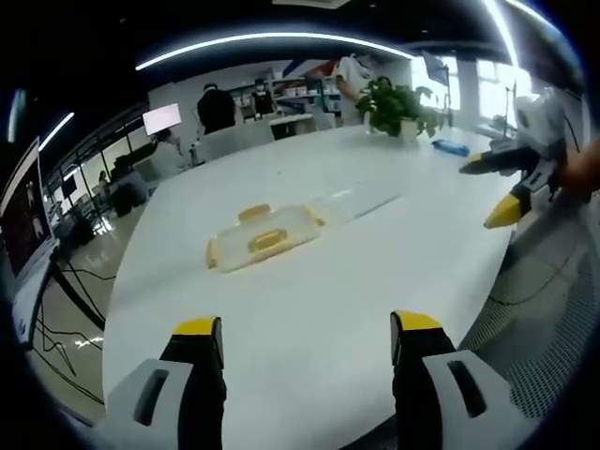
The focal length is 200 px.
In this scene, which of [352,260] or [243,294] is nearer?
[243,294]

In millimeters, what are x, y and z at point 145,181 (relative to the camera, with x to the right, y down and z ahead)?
(-1855, -501, 1706)

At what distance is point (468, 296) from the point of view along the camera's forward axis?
6.78 inches

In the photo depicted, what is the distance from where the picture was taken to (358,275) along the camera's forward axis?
24.0 cm

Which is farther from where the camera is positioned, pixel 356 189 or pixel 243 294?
pixel 356 189

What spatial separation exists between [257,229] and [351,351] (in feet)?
0.842

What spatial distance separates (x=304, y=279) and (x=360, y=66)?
5.895 ft

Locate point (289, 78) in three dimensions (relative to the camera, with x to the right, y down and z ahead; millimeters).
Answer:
(-463, -4032, 4380)

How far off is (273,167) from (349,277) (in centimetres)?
51.9

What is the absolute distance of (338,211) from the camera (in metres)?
0.367

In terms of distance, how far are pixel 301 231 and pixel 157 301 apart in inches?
10.60

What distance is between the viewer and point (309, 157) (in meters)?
0.701

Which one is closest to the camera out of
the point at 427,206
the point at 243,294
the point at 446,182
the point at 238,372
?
the point at 238,372

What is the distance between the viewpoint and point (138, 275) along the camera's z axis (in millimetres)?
280

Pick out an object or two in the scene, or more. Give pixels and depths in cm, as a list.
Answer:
- white table [310,299]: 22.1 cm
- potted plant [399,107]: 61.4 cm

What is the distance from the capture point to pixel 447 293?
18.6 cm

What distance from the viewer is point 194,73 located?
3.232 meters

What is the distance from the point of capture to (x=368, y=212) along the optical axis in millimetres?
353
